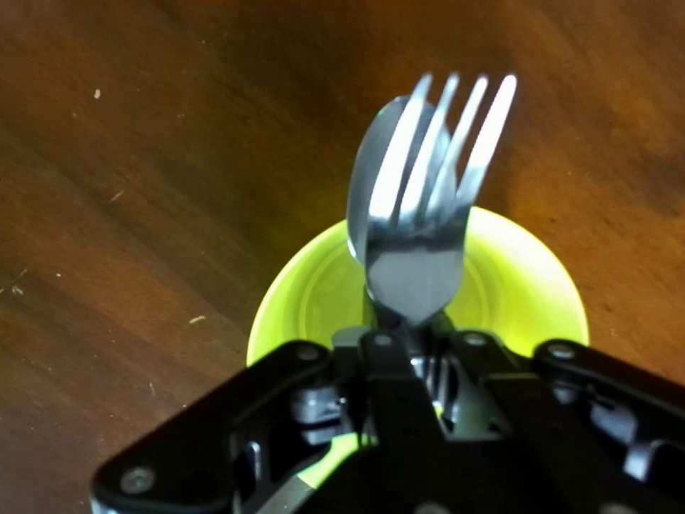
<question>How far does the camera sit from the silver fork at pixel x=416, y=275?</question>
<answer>6.2 in</answer>
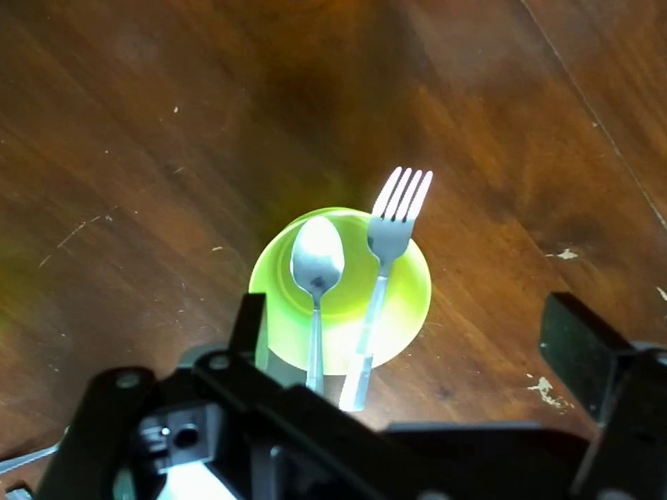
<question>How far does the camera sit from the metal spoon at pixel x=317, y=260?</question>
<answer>12.8 in</answer>
